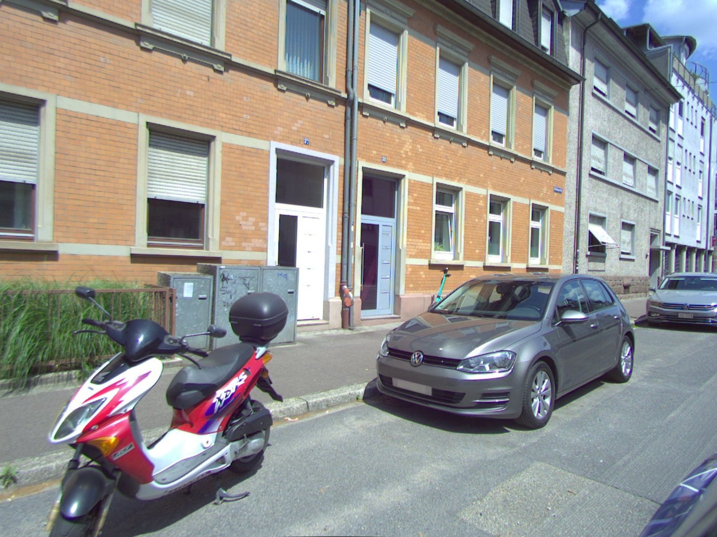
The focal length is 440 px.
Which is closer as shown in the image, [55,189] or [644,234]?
[55,189]

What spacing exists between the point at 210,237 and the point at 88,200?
1.88 metres

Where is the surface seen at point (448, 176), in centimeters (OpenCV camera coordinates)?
(231, -227, 1156)

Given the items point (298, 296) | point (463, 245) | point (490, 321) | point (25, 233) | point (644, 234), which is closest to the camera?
point (490, 321)

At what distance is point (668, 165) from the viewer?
79.5 feet

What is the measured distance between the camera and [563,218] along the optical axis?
15.8m

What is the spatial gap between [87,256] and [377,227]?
19.5 feet

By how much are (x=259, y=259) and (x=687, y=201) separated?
28.4 meters

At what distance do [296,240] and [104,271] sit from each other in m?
3.45

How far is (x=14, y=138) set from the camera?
5779mm

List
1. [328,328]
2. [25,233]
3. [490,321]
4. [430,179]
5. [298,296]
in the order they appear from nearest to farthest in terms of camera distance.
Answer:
[490,321] → [25,233] → [298,296] → [328,328] → [430,179]

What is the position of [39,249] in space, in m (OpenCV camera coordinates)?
(-4.35, -0.25, 5.84)

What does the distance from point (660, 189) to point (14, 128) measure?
26831 mm

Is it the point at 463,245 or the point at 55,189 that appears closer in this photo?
the point at 55,189

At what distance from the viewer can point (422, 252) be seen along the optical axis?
1095cm

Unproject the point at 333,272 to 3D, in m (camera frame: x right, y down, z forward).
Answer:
(-0.52, 0.07, 9.10)

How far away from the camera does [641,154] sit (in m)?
21.1

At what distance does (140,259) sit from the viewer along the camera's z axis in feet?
22.1

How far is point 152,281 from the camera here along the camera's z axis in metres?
6.84

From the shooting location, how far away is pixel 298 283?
8.77 meters

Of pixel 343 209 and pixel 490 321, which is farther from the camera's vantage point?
pixel 343 209

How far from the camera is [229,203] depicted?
7618 mm

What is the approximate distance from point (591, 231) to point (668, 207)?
8877mm
